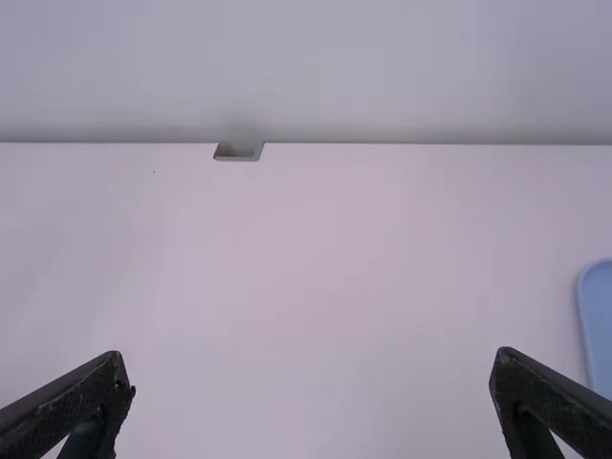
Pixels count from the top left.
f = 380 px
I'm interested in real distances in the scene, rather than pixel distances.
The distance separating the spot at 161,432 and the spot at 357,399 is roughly 6.6 inches.
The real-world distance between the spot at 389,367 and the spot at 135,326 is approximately 9.8 inches.
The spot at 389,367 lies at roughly 12.2 inches from the camera.
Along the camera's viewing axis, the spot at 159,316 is 14.8 inches out.
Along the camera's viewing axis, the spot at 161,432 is 12.4 inches out.
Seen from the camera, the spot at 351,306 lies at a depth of 13.6 inches.
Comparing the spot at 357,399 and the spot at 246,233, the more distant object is the spot at 246,233.
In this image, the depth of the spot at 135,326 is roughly 14.8 inches.
